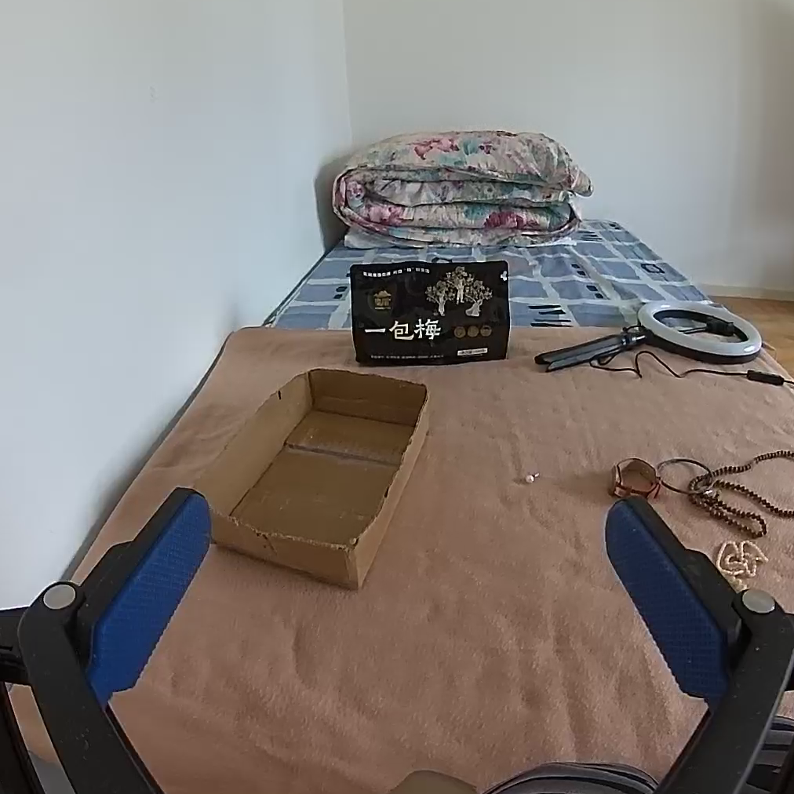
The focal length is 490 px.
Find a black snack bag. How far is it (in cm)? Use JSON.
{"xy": [417, 311], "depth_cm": 70.1}
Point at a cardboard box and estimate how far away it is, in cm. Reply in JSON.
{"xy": [304, 492], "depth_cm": 48.5}
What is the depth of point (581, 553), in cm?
39.4
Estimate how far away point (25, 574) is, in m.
0.32
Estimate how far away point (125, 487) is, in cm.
50.7
